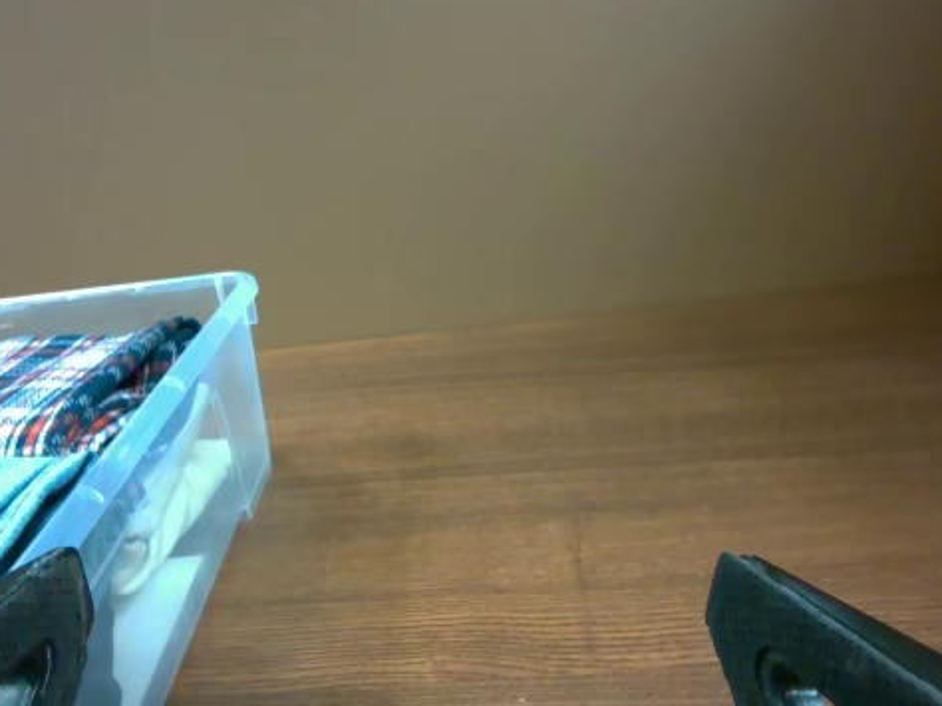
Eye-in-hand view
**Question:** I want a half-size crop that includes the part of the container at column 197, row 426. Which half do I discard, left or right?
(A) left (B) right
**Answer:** B

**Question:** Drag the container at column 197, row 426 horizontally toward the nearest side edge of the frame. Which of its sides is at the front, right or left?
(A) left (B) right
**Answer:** A

